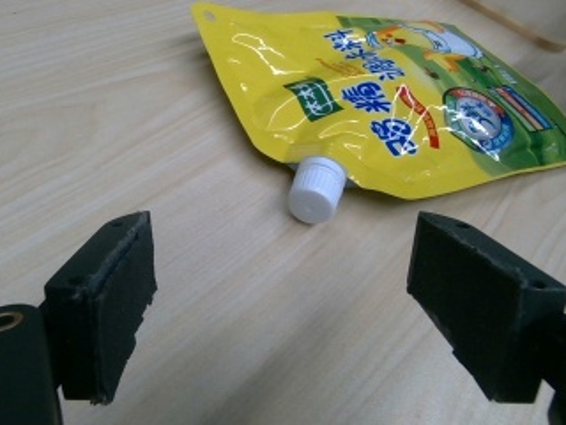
Operator: Which side of the photo is the yellow seasoning pouch on, right or left?
Options: left | right
Robot: right
Operator: Is the yellow seasoning pouch lost if only the left half of the frame is kept?
Options: no | yes
Robot: yes
